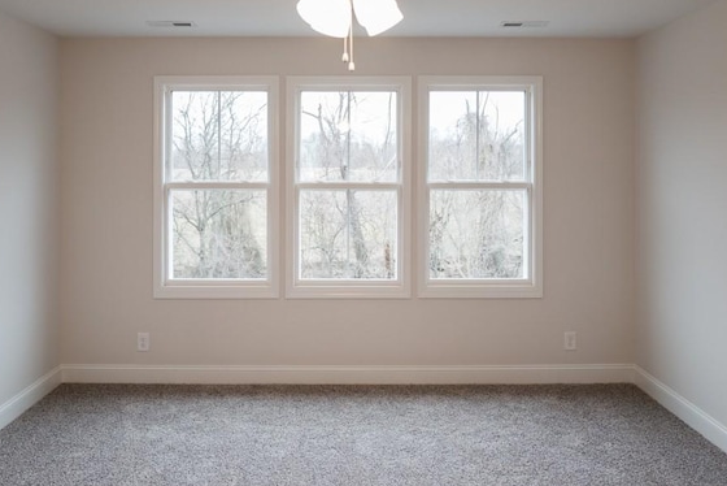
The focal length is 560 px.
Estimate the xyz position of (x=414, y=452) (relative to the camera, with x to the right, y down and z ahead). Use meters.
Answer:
(0.28, 1.16, 3.07)

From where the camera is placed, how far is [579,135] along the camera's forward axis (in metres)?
4.19

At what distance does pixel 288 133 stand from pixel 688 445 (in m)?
3.26

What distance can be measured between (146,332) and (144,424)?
3.01 ft

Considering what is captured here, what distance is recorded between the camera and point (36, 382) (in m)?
3.82

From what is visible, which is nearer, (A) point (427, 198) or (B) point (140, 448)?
(B) point (140, 448)

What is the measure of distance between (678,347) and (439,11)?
267cm

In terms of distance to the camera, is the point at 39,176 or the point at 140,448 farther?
the point at 39,176

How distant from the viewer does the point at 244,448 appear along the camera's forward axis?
3093 millimetres

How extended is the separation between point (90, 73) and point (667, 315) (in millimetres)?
4426

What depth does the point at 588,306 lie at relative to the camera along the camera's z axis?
4.22 m

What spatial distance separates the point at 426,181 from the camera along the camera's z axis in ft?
13.8

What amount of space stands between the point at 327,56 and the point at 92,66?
5.65 feet

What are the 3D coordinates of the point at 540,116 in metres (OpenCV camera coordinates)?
(1.31, -0.93, 4.18)

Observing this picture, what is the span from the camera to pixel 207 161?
4228mm

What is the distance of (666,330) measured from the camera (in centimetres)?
383

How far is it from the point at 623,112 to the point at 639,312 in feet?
4.87

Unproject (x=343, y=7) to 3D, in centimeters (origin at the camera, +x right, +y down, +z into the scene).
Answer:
(-7, -84, 202)

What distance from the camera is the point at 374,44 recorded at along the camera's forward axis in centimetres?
415

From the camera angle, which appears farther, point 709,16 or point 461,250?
point 461,250

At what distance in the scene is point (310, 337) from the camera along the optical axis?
4197mm
